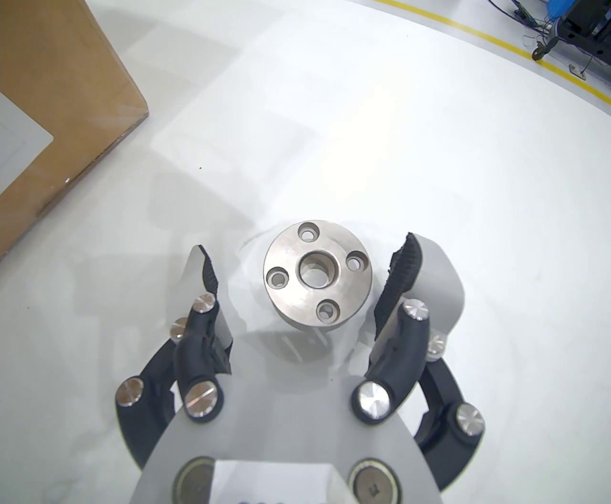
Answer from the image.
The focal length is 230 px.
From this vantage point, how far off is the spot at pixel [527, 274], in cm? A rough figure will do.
Roughly 14 centimeters.

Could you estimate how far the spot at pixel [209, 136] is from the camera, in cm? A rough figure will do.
Roughly 18 centimeters.

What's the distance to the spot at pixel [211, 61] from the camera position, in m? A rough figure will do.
Roughly 0.21 meters.

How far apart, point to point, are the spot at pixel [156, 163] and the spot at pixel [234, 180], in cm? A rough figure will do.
Roughly 7 centimeters.

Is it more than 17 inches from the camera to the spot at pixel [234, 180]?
No.

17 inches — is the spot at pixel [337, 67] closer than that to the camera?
Yes.

